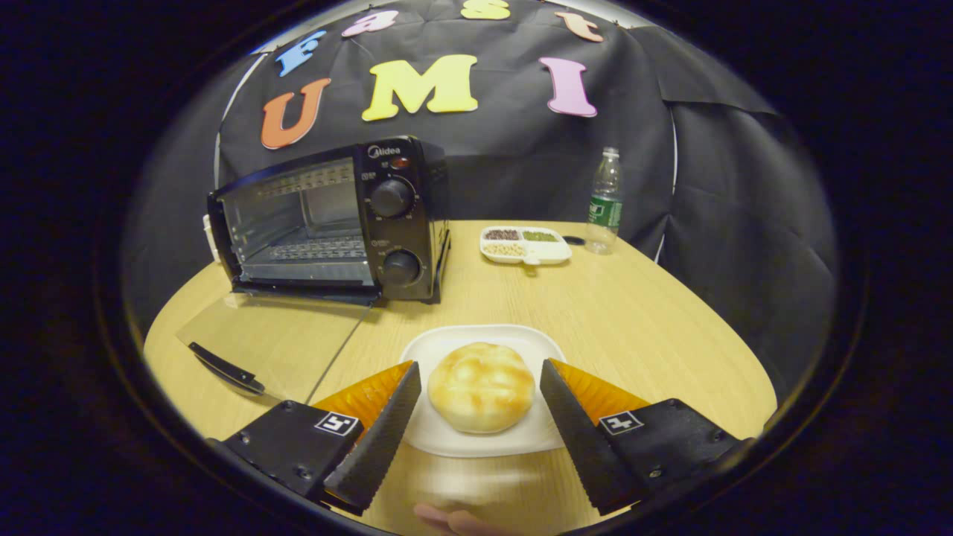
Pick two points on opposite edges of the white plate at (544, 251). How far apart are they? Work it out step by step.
True size ≈ 16.1 cm
Opposite edges: (479, 243), (569, 247)
Size in the image = √((569 - 479)² + (247 - 243)²) = 90 px
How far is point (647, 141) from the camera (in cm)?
55.6
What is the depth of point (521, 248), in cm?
40.0
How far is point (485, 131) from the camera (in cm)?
56.6
